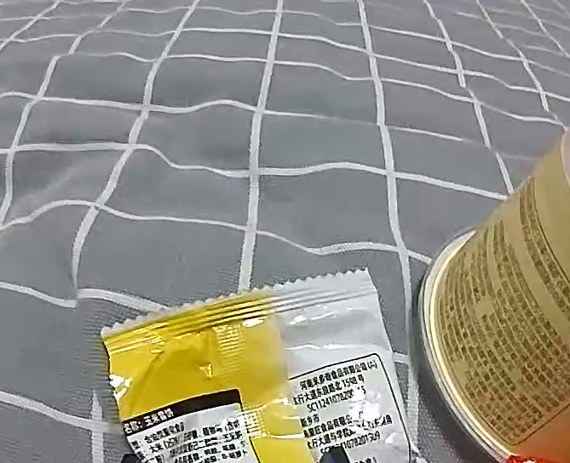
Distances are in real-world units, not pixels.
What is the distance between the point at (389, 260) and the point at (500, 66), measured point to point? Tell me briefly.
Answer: Estimated: 7.3 in.
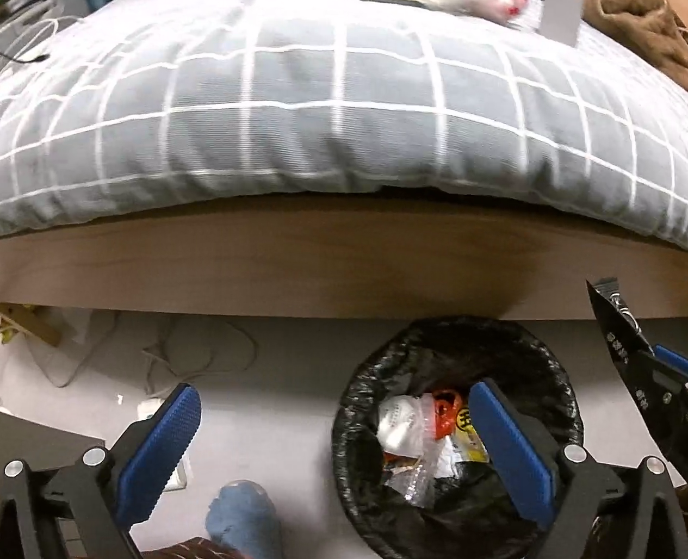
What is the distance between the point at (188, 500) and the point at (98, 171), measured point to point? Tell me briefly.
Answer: Estimated: 21.8 in.
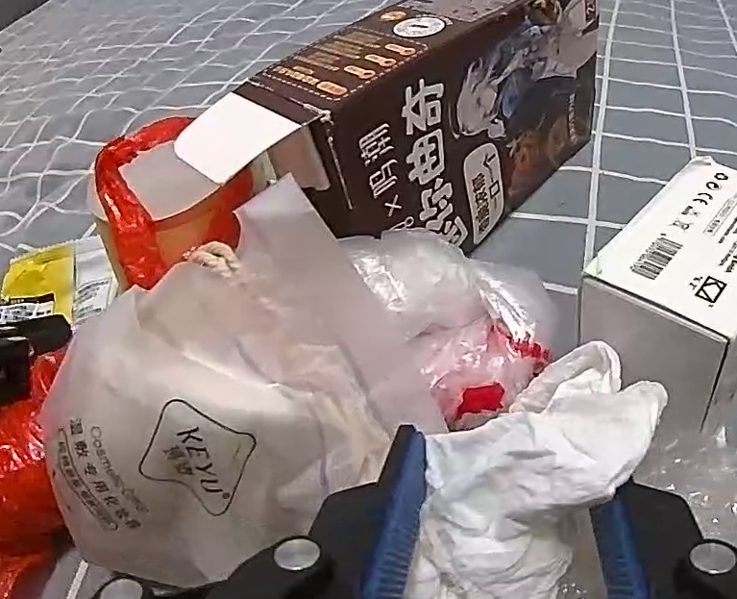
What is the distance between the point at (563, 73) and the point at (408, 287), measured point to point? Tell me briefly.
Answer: Estimated: 5.4 in.
